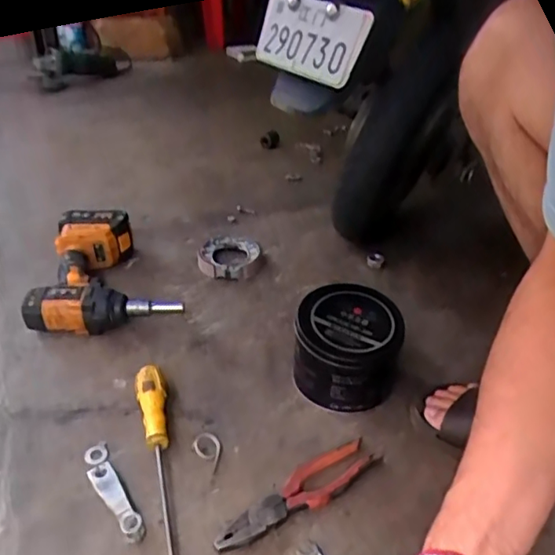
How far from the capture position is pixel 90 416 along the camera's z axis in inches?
26.23

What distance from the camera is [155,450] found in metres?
0.607

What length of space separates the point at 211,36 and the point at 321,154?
59.96 inches

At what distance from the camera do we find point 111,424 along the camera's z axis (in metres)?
0.655

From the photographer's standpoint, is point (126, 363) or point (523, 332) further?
point (126, 363)

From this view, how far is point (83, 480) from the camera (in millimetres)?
593

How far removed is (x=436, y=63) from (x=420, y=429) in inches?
18.91

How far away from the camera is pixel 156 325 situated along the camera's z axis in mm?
807

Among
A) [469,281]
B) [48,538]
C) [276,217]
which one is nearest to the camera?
[48,538]

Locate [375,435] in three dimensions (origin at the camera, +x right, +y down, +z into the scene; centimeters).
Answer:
(11.4, 18.3, 64.7)

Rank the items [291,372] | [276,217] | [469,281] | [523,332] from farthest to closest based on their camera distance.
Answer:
[276,217]
[469,281]
[291,372]
[523,332]

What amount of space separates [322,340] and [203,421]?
0.557ft

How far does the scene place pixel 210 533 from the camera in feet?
1.762

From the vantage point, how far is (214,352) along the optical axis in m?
0.781

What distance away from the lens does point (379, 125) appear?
783mm

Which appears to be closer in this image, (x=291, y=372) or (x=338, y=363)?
(x=338, y=363)

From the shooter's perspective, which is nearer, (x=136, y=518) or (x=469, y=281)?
(x=136, y=518)

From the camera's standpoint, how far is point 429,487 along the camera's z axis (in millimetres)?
580

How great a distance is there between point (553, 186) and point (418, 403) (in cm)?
35.8

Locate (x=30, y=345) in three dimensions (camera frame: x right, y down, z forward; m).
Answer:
(-0.341, 0.093, 0.770)

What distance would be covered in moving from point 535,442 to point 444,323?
17.94 inches

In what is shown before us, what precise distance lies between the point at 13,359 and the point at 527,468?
0.634 m

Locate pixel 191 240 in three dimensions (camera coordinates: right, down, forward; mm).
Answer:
(-165, -70, 1066)
